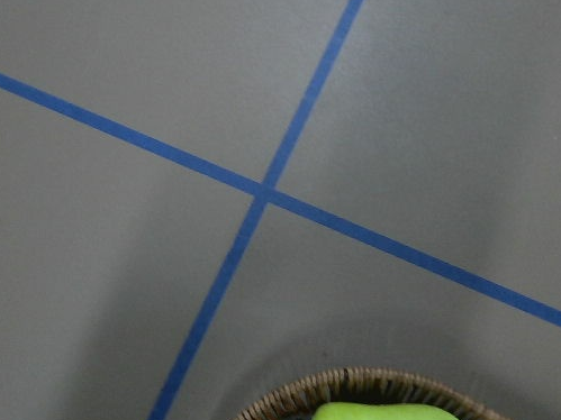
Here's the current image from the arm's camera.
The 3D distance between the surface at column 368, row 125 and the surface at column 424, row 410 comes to seven inches.
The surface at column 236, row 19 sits fifteen inches from the camera.
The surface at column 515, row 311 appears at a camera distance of fourteen inches.
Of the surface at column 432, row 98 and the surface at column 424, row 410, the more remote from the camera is the surface at column 432, row 98.
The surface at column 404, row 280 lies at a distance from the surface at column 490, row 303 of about two inches.
